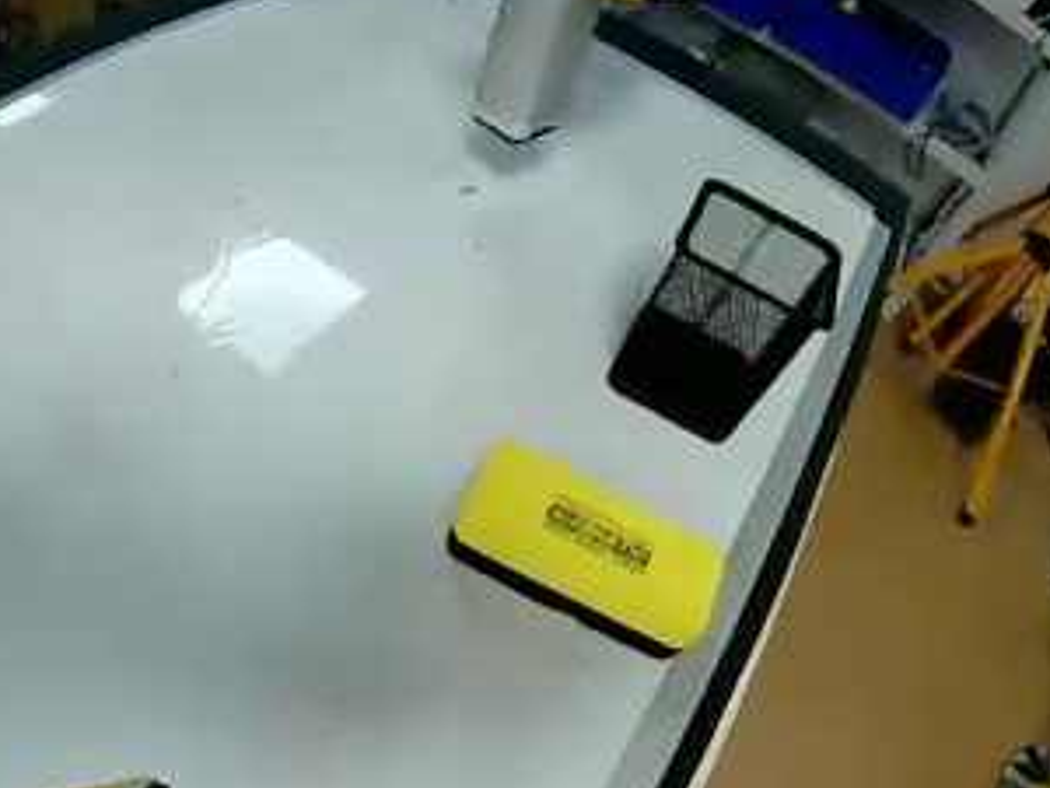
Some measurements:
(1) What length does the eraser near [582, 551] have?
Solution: 4.3 in
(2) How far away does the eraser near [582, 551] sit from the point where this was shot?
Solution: 11.5 in
